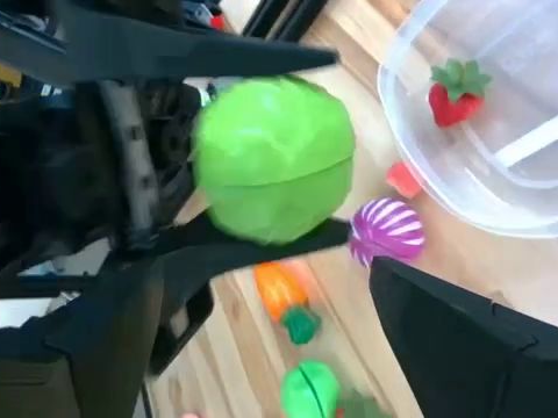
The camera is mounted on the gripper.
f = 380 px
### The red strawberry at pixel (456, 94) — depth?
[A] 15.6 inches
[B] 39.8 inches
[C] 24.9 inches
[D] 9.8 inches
D

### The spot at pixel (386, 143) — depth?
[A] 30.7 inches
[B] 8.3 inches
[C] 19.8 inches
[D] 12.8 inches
D

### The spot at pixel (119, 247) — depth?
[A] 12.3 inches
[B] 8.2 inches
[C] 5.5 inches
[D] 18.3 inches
C

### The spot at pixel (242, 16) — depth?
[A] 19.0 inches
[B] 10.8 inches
A

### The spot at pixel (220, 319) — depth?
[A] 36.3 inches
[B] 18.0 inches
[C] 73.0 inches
B

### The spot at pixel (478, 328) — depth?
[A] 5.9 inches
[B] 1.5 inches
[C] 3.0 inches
C

